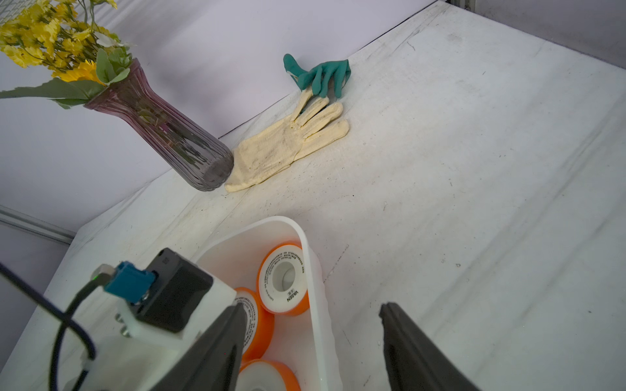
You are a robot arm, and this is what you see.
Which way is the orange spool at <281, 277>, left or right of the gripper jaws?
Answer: Left
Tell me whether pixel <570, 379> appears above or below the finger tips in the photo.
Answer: Below
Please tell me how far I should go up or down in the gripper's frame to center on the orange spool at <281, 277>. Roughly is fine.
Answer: Down: 0.11 metres
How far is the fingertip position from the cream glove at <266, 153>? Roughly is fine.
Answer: About 0.36 metres
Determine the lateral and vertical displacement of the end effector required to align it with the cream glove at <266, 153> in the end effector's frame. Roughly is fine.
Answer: Left: 0.09 metres, down: 0.04 metres
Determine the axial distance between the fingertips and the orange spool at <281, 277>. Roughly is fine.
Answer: About 0.12 metres
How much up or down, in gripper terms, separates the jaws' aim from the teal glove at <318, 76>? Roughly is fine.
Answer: Up: 0.08 metres
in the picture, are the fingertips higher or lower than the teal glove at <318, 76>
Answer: Lower
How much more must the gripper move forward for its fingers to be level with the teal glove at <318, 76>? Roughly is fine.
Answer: About 0.37 metres
